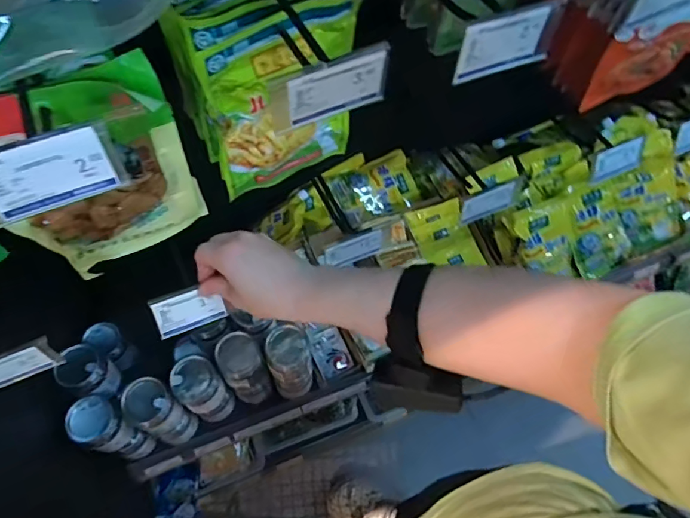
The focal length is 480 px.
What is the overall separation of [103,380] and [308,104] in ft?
2.131

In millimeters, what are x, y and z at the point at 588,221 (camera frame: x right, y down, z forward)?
(503, -80, 1023)

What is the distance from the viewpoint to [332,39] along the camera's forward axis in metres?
0.399

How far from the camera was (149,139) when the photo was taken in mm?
359

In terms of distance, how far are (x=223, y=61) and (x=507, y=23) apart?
0.199 metres

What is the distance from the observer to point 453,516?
1.424 ft

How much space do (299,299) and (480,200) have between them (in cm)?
26.8

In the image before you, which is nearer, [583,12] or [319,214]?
[583,12]

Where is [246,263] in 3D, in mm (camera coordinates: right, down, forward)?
(-83, 3, 394)

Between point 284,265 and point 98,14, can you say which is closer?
point 98,14

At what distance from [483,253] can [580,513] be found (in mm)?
686

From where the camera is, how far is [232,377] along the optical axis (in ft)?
2.515

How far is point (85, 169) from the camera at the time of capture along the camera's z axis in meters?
0.259

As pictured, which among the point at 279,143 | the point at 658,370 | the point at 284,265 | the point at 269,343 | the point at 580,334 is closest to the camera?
the point at 658,370

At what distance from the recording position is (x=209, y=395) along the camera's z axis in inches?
29.66

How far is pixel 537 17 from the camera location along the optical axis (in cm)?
31.9

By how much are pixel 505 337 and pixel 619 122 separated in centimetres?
104.4

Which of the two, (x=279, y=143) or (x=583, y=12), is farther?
(x=583, y=12)

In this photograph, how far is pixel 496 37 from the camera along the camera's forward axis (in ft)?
1.042

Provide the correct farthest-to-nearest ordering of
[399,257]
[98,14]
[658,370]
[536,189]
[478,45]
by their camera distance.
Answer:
[536,189], [399,257], [478,45], [658,370], [98,14]

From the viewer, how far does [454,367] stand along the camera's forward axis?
1.141 feet

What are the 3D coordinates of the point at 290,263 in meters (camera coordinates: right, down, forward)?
(-0.046, 0.003, 0.393)

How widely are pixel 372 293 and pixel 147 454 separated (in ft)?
2.278
